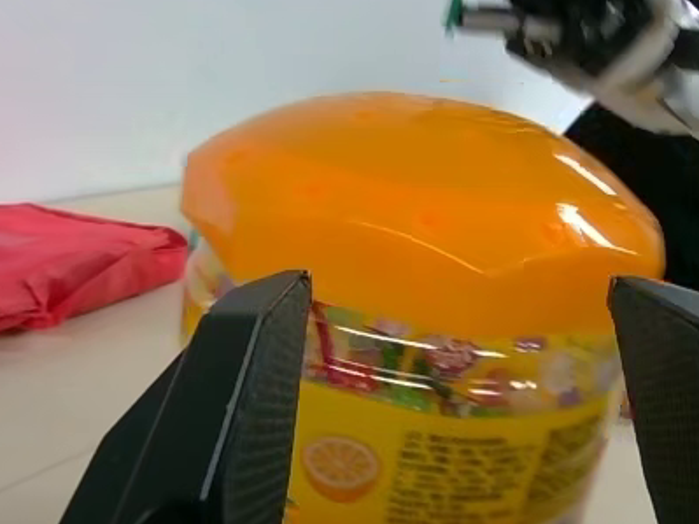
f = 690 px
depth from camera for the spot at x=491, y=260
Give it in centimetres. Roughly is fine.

15 cm

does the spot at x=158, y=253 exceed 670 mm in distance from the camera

no

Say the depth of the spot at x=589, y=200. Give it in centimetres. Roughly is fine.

17 cm

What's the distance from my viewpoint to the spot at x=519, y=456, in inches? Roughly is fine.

6 in

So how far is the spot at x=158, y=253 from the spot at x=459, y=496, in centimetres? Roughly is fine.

41 cm

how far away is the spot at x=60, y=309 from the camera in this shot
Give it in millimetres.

463 mm

